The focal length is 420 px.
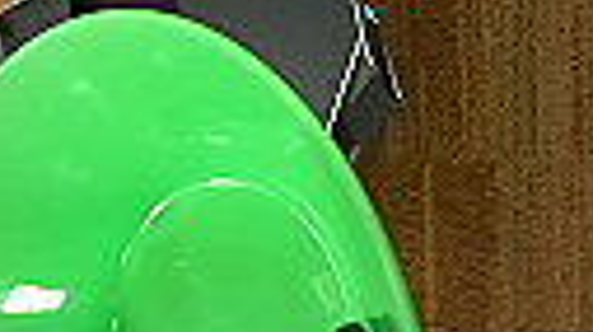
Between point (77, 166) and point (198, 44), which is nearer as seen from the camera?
point (198, 44)

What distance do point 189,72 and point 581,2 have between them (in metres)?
0.72

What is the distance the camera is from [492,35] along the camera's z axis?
688mm

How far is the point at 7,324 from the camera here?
0.19 meters

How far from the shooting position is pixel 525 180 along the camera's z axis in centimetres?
69.1

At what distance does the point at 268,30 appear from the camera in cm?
50.0

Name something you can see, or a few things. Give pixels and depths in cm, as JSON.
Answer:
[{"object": "green bowl", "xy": [147, 231], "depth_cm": 20.1}]

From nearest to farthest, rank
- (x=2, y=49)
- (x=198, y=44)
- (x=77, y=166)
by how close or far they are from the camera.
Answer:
(x=198, y=44) → (x=77, y=166) → (x=2, y=49)

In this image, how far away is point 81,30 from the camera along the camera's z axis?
0.526 ft

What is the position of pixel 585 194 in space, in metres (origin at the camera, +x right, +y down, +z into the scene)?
(0.460, 0.044, 0.663)

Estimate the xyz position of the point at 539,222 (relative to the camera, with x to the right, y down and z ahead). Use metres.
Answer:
(0.399, 0.092, 0.689)

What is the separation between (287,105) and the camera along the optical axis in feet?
0.46

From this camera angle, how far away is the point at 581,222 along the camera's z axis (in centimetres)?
66.8

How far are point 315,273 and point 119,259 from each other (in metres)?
0.10

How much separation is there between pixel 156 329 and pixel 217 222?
0.06 metres

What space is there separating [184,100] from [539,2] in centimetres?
69.6

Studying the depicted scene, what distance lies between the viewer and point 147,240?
0.20 meters

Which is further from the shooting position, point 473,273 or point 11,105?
point 473,273
